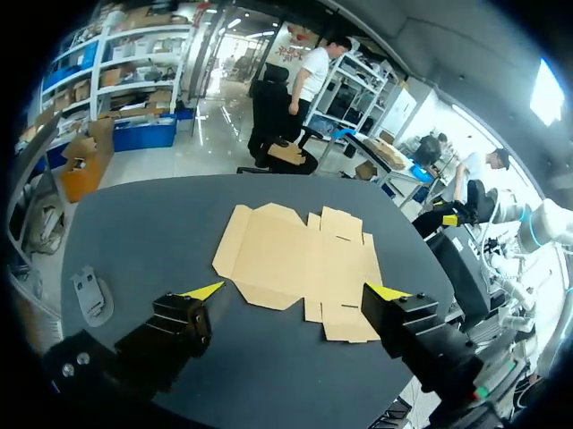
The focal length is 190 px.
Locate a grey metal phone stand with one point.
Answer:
[89, 293]

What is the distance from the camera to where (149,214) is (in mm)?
318

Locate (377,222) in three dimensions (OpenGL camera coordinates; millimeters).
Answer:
(299, -8, -635)

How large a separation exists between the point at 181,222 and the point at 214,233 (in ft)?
0.26

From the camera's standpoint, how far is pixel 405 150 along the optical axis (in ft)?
12.09

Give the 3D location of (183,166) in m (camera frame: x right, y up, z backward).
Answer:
(-1.038, 0.510, -1.508)

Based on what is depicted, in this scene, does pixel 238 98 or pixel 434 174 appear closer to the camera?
pixel 434 174

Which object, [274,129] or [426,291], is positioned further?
[274,129]

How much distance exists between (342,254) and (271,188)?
26.8 cm

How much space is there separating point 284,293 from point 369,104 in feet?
11.97

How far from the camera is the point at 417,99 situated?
291.5cm

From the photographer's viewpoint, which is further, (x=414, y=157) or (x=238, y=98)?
(x=238, y=98)

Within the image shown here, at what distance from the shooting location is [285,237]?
429mm

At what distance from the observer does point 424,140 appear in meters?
2.89

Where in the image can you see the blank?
(301,267)

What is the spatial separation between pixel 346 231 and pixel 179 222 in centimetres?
43.4

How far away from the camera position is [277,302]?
0.32 metres

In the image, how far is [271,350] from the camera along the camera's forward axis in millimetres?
251

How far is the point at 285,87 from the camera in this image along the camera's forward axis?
130.7cm
